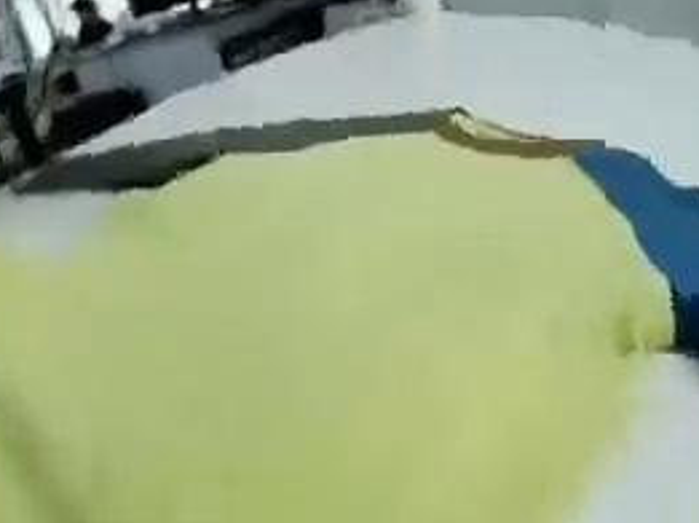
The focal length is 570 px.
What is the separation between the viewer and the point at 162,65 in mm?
2303

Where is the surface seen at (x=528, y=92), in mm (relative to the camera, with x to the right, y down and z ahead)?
(177, -170, 518)

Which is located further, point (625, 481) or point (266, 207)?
point (266, 207)

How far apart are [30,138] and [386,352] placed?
2.790 feet

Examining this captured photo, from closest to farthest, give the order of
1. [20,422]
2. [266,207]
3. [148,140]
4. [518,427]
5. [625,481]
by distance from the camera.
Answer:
[625,481], [518,427], [20,422], [266,207], [148,140]

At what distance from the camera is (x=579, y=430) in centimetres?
17.3

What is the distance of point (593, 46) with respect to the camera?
0.725 m

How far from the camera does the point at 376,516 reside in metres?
0.152

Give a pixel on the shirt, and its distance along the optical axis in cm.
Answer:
(285, 398), 20.0 cm

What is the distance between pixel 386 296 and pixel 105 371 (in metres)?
0.130

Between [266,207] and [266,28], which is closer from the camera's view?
[266,207]

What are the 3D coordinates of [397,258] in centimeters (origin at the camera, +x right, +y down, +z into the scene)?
(2.3, -0.2, 27.1)

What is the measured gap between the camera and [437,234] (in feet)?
0.934

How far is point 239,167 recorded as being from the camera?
41.4 centimetres

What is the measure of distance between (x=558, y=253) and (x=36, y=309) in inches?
10.81

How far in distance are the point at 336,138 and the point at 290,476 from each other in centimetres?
32.2

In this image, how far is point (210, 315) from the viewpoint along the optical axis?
0.257 meters

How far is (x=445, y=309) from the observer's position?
0.233 metres
